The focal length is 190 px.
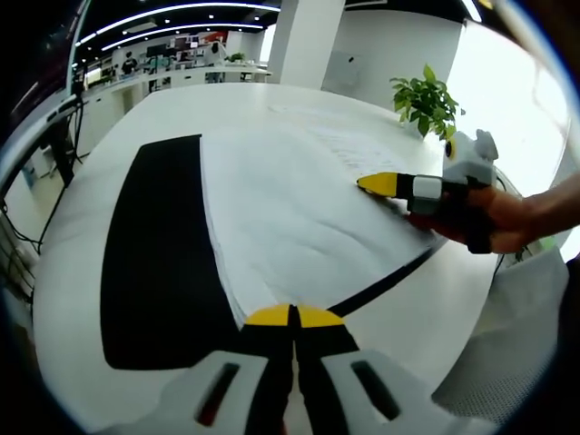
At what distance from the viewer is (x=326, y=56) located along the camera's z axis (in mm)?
2109

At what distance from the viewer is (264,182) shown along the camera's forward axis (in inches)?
8.24

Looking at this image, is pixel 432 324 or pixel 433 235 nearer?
pixel 432 324

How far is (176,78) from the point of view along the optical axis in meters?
1.395

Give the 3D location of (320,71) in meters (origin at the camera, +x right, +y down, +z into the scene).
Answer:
(0.472, -2.265, 2.301)

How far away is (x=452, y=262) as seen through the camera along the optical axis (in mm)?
181

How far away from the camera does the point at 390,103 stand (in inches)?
81.24

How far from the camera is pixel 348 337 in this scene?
72mm

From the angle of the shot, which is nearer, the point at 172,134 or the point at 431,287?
the point at 431,287

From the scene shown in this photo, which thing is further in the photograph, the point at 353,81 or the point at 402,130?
the point at 353,81

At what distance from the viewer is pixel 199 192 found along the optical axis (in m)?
0.183

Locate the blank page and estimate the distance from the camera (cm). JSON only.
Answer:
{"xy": [290, 228], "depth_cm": 16.9}

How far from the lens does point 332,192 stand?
215 mm

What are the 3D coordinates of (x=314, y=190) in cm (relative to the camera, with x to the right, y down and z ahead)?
(2.7, -3.1, 21.2)

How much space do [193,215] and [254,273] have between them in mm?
81

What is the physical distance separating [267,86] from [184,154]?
749 millimetres

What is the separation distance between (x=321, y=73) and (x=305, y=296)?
3.233m

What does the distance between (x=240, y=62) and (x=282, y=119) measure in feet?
17.830
